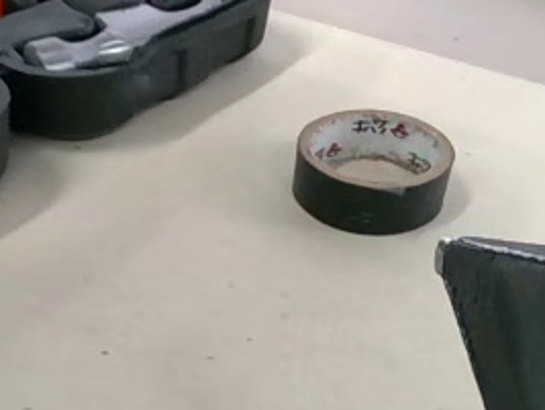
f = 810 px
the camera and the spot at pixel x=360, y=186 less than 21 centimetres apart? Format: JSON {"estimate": false}
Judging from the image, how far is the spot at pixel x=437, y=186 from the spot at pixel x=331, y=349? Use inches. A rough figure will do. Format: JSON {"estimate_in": 3}
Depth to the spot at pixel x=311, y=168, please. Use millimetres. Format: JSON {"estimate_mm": 277}
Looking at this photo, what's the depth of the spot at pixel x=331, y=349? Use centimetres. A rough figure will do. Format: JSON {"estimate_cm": 23}
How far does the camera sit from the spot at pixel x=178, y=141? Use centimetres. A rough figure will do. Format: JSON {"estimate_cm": 32}
